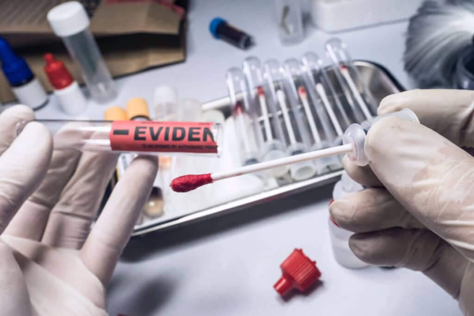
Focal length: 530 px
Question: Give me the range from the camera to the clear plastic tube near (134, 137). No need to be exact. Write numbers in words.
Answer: three hundred fifty-seven millimetres

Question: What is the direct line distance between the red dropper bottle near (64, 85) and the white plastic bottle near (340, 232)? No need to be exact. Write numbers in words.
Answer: three hundred twenty millimetres

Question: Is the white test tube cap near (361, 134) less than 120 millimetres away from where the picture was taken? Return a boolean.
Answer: false

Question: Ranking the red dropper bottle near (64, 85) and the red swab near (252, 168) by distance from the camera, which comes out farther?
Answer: the red dropper bottle

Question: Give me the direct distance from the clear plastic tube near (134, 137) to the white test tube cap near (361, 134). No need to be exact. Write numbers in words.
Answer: one hundred fifty-one millimetres

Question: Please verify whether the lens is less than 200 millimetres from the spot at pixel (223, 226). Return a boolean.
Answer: false

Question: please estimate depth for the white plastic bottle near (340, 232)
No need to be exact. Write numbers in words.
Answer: three hundred sixty-two millimetres

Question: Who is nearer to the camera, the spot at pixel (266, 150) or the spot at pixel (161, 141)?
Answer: the spot at pixel (161, 141)

